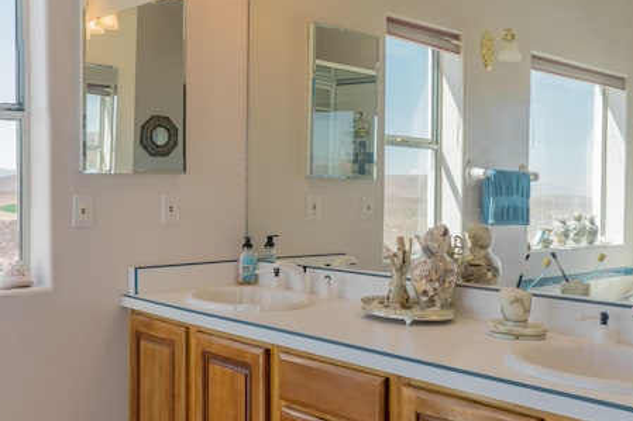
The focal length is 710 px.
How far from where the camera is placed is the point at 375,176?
255 centimetres

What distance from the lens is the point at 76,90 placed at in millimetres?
2394

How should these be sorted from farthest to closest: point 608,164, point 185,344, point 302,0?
point 302,0, point 185,344, point 608,164

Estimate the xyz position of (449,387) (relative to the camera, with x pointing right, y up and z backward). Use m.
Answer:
(0.29, -0.38, -1.54)

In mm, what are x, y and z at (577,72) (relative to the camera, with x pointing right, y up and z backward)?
(727, 386, -1982)

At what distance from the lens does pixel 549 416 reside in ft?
4.52

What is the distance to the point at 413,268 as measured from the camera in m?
2.11

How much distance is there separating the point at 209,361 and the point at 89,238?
2.10ft

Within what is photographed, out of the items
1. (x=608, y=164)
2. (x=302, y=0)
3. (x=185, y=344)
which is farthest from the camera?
(x=302, y=0)

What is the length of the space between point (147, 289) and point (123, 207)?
0.30 meters

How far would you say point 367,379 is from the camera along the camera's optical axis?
1.71m

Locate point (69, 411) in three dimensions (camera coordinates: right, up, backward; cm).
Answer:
(-84, -68, -242)

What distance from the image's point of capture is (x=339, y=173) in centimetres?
268

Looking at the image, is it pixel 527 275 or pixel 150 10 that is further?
pixel 150 10

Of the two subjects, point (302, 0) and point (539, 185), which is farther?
point (302, 0)

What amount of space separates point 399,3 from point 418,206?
70cm

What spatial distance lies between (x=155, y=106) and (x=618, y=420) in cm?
186

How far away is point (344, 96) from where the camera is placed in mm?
2645

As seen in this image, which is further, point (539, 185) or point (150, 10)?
point (150, 10)

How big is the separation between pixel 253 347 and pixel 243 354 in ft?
0.15

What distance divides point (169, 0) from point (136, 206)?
757 millimetres

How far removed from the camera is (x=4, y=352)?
2.27 meters

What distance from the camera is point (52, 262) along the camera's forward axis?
7.74 ft
